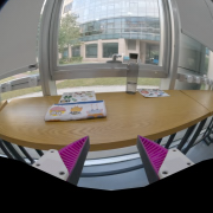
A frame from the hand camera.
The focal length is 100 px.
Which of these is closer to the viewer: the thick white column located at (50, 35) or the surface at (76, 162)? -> the surface at (76, 162)
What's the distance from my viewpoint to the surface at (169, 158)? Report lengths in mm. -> approximately 80 mm
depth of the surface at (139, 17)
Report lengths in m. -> approximately 0.419 m
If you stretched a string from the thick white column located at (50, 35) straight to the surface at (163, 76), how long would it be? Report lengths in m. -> approximately 0.690 m
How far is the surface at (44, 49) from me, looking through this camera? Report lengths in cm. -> approximately 38.1 cm
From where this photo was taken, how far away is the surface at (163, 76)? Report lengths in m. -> approximately 0.549 m
